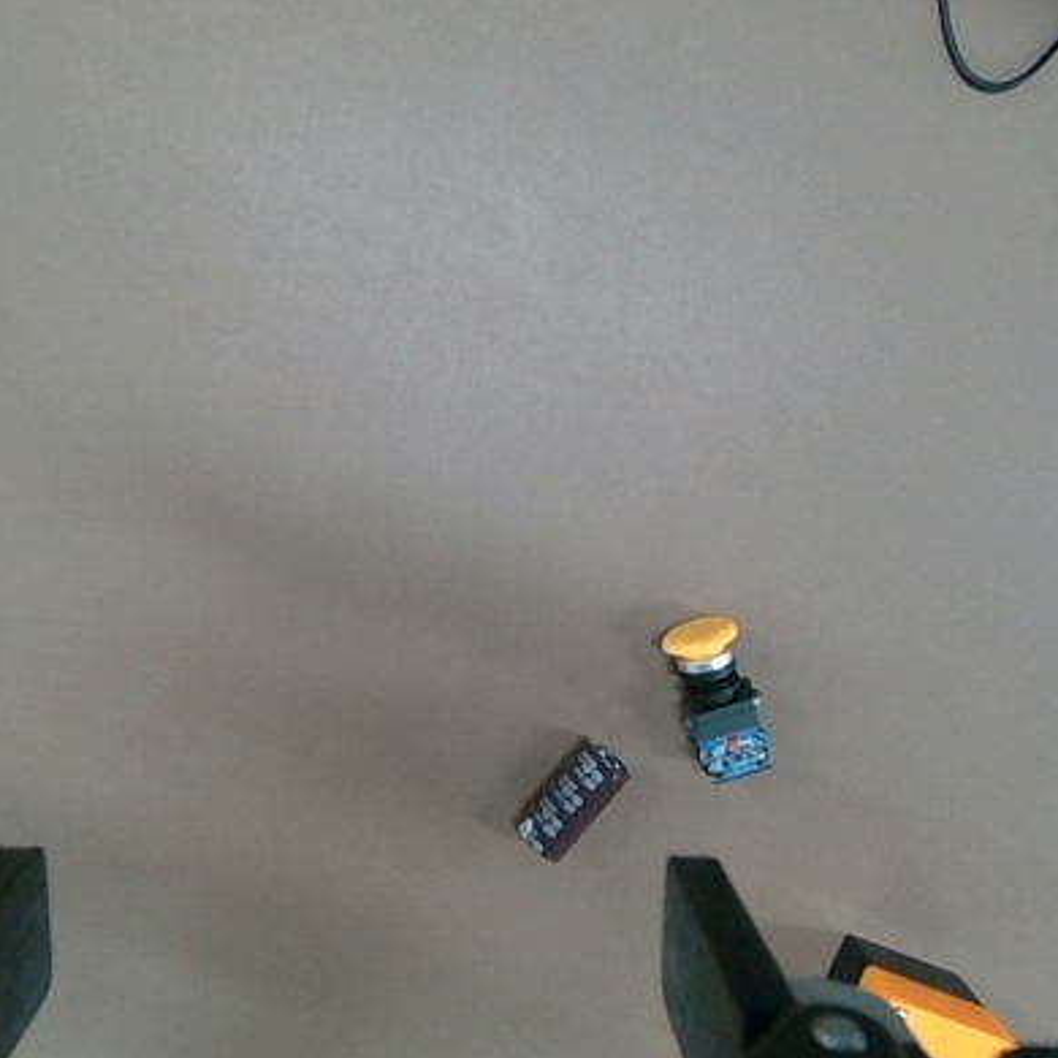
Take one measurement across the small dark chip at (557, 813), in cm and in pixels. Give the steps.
True size ≈ 6.5 cm
Edges: (529, 847), (609, 752)
Size in the image = √((609 − 529)² + (847 − 752)²) = 124 px
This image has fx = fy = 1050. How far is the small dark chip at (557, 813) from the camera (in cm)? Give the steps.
Depth = focal length × true size / size in the image = 1050 × 6.5 / 124 = 55.0 cm
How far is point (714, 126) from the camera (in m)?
0.528
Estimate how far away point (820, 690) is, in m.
0.561
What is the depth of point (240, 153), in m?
0.534
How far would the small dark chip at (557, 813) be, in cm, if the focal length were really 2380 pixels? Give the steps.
Depth = focal length × true size / size in the image = 2380 × 6.5 / 124 = 124.8 cm
